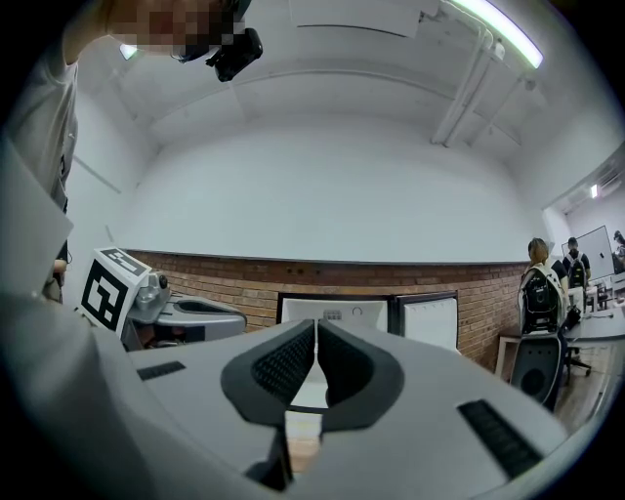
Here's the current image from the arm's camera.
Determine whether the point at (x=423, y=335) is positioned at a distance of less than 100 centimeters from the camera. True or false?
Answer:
True.
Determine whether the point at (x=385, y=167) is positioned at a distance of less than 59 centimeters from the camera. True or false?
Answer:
False.
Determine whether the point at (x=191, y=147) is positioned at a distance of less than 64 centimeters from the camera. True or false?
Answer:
False.
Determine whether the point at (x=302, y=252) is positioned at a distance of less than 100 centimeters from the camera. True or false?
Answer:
True.
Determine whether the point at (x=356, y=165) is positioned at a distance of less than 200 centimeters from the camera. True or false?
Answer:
True.
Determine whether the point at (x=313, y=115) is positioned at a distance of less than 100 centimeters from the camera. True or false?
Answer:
False.
